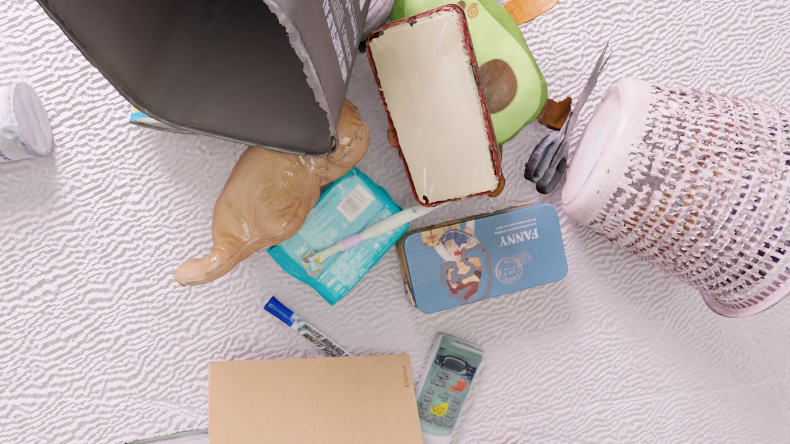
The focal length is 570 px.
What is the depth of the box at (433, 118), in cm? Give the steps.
Edges: (414, 15), (460, 200)
Real size across the view ≈ 17.2 cm
Apparent size = √((460 - 414)² + (200 - 15)²) = 191 px
Distance from the camera = focal length × real size / apparent size = 570 × 17.2 / 191 = 51.3 cm
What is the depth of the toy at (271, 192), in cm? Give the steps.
Edges: (350, 101), (184, 285)
Real size across the view ≈ 23.5 cm
Apparent size = √((350 - 184)² + (285 - 101)²) = 248 px
Distance from the camera = focal length × real size / apparent size = 570 × 23.5 / 248 = 54.0 cm
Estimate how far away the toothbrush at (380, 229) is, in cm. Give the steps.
Edges: (310, 275), (445, 202)
Real size across the view ≈ 15.1 cm
Apparent size = √((445 - 310)² + (275 - 202)²) = 153 px
Distance from the camera = focal length × real size / apparent size = 570 × 15.1 / 153 = 56.3 cm
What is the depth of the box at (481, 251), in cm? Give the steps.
Edges: (402, 275), (562, 237)
Real size across the view ≈ 17.6 cm
Apparent size = √((562 - 402)² + (275 - 237)²) = 164 px
Distance from the camera = focal length × real size / apparent size = 570 × 17.6 / 164 = 61.2 cm
